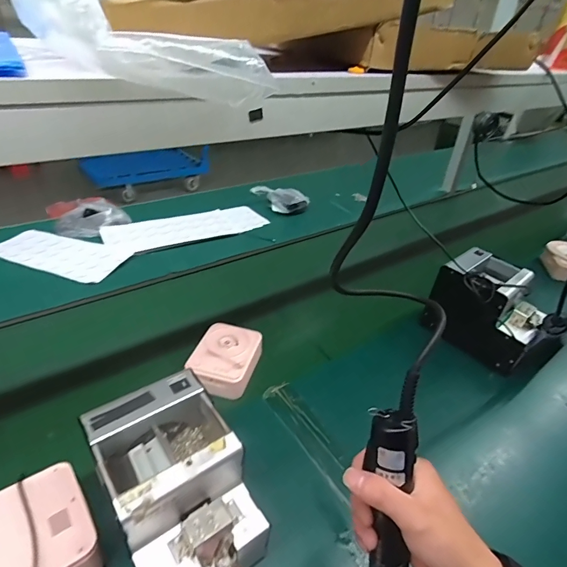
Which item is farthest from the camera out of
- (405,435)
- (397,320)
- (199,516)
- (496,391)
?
(496,391)

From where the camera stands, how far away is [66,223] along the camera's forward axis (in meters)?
1.027

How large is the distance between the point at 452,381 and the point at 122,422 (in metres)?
0.623

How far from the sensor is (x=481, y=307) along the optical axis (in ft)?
2.225

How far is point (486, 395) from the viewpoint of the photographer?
2.416 feet

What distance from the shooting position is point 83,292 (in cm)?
84.0

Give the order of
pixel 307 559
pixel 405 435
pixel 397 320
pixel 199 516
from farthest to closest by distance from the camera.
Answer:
pixel 397 320, pixel 307 559, pixel 199 516, pixel 405 435

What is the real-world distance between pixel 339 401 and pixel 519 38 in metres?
0.628

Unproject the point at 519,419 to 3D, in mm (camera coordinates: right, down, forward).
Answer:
(428, 247, 710)

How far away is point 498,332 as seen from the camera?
26.79 inches

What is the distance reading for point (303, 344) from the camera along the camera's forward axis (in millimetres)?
768

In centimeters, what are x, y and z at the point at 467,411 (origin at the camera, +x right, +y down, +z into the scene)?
(35.7, 24.9, 76.2)

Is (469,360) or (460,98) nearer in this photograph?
(460,98)

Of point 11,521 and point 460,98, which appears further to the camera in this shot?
point 460,98

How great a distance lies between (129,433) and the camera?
404 mm

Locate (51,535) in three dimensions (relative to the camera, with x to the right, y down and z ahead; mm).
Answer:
(-231, 251, 390)

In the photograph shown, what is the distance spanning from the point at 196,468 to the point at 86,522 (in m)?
0.145

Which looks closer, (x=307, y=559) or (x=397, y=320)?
(x=307, y=559)

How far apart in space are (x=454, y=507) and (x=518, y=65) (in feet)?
1.844

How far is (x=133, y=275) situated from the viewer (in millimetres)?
900

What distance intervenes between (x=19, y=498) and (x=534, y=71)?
979mm

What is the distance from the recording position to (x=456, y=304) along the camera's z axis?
717 mm

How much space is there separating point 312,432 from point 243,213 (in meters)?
0.807
